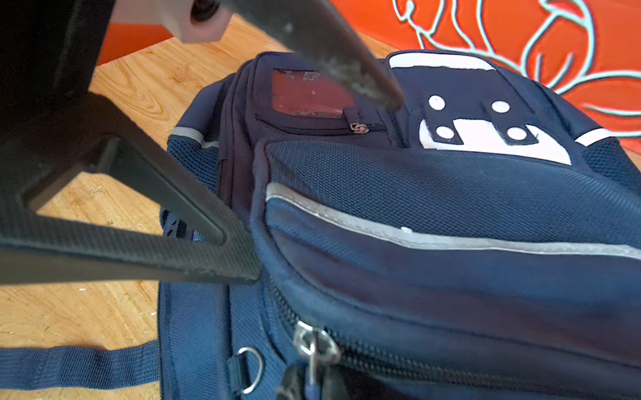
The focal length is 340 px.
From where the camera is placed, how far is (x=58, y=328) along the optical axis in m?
0.25

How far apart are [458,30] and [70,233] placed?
52.1 cm

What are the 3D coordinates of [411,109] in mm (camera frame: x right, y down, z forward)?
(69, -65, 255)

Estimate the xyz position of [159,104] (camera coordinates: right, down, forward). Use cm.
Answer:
(-20.6, -11.4, 41.9)

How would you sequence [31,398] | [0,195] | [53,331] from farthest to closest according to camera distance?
[53,331], [31,398], [0,195]

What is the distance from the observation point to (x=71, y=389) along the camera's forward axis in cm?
22.3

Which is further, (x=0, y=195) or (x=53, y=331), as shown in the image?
(x=53, y=331)

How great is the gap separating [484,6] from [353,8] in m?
0.22

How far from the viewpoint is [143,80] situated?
45.3 centimetres

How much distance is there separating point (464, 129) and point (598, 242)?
11.4 centimetres

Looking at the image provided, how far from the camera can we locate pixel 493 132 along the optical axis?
23.8 centimetres

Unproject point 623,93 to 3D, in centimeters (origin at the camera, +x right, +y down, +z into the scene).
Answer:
(34.3, -11.4, 38.4)

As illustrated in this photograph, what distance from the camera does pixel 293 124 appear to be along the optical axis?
0.23 m

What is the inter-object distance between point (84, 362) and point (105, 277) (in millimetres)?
206

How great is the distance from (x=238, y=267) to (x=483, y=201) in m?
0.11

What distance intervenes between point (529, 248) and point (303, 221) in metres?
0.09

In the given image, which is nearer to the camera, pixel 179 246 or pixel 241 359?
pixel 179 246

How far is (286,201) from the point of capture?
12.5 centimetres

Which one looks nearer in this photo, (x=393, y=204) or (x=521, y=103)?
(x=393, y=204)

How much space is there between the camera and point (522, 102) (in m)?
0.26

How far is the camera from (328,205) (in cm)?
13.4

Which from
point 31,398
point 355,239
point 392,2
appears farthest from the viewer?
point 392,2

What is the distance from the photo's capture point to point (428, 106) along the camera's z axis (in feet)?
0.84
